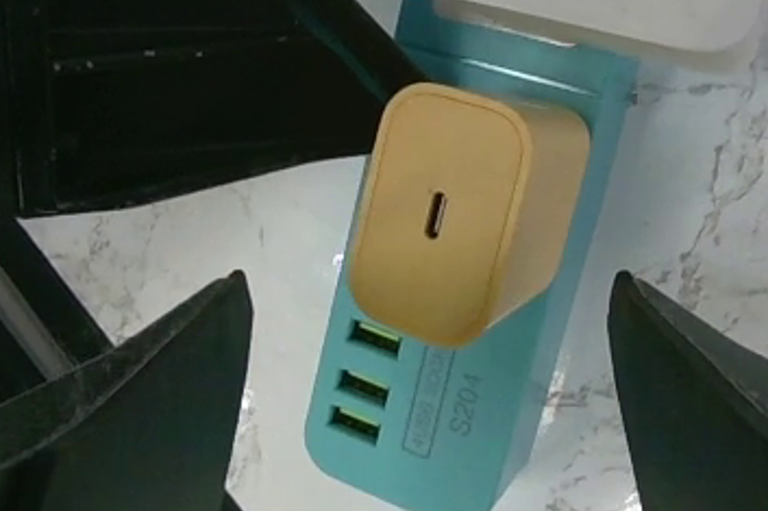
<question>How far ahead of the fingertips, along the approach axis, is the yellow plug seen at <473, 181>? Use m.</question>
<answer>About 0.009 m.</answer>
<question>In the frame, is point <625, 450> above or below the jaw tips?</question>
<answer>In the frame, point <625, 450> is below the jaw tips.</answer>
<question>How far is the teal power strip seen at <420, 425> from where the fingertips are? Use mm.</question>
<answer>It measures 55 mm.</answer>
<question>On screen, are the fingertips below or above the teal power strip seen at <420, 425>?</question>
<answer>In the image, the fingertips are above the teal power strip seen at <420, 425>.</answer>
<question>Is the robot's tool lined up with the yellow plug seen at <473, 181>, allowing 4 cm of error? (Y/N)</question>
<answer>Y</answer>
